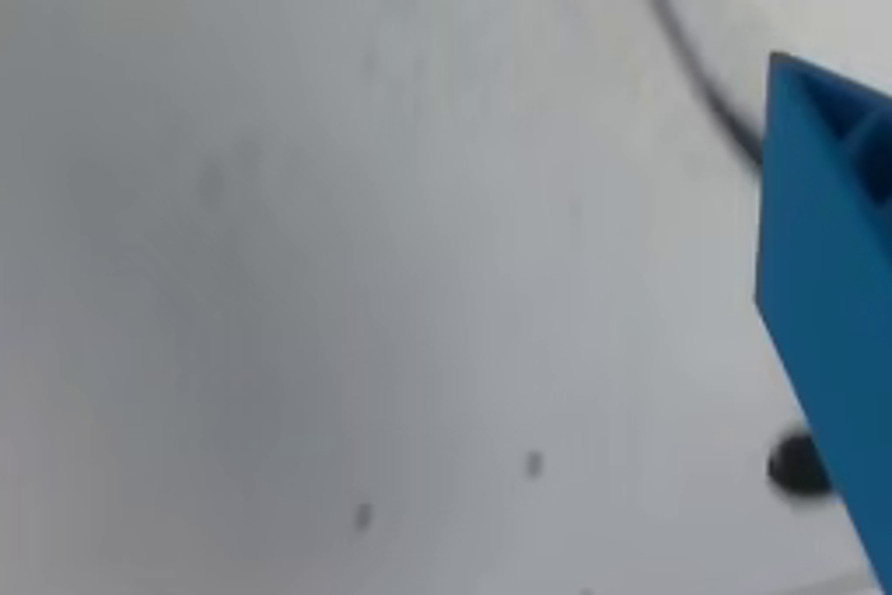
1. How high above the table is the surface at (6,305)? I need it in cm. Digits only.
0.0
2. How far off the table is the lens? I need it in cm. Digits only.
35.6
